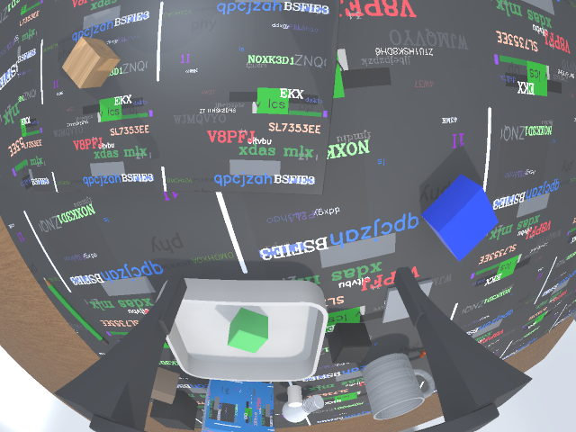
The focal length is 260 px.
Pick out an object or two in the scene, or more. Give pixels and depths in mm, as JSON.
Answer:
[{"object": "tile", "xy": [396, 304], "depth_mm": 258}, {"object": "tray", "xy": [286, 329], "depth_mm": 267}, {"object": "block", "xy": [461, 216], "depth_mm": 179}, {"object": "cube", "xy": [248, 330], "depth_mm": 225}, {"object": "box", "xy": [180, 95], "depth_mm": 135}]

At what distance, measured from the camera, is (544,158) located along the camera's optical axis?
18.9 cm

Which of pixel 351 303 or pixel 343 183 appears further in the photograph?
pixel 351 303

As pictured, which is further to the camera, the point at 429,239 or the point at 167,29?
the point at 429,239

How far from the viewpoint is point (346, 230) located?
215mm

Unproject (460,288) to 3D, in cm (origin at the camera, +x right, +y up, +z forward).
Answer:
(21.4, -9.0, 26.5)

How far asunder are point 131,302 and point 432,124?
0.34 meters

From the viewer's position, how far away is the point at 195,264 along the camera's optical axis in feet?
0.73

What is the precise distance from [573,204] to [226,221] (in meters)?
0.49

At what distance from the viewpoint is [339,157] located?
185mm

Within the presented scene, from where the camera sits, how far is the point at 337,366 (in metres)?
0.32

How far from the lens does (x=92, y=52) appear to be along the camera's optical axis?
0.316ft

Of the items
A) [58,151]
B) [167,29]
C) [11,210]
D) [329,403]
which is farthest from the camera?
[329,403]

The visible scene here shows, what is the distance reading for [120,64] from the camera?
0.12 meters

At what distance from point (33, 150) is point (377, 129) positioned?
27.9cm

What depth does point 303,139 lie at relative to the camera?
15.3cm

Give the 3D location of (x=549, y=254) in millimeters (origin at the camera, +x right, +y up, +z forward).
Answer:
(420, -61, 262)

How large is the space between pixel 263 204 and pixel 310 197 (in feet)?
0.12
